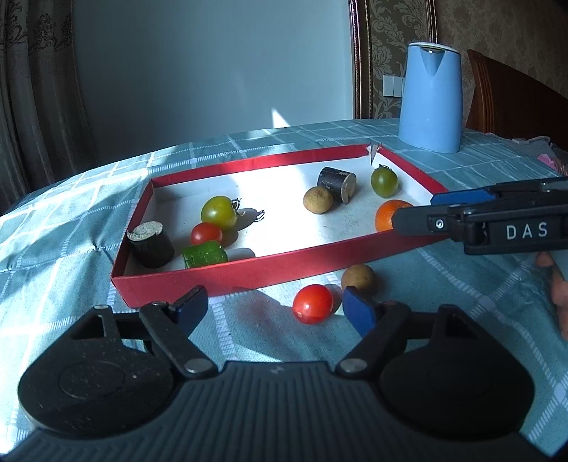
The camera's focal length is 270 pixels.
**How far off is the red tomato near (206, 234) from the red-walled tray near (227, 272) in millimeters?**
58 mm

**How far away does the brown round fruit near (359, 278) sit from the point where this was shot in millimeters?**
168 mm

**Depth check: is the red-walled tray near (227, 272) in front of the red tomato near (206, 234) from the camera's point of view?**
yep

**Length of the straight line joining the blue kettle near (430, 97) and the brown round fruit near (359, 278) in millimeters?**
457 mm

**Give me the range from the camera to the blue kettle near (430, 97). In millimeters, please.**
417 mm

